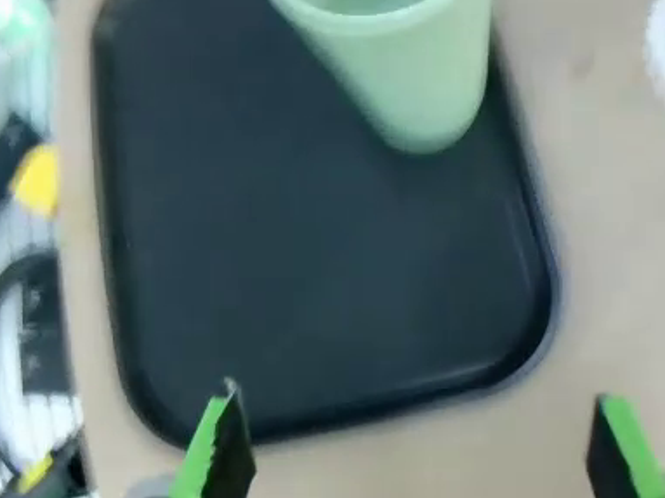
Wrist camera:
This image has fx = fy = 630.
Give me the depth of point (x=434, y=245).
Roughly 34 cm
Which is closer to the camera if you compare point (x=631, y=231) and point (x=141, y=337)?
Point (x=631, y=231)
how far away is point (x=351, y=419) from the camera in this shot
Roughly 33 cm
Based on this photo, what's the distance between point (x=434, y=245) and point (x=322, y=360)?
Roughly 9 cm
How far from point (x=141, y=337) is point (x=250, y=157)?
Roughly 13 cm
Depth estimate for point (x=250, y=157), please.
Roughly 38 cm
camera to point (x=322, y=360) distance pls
Roughly 34 cm
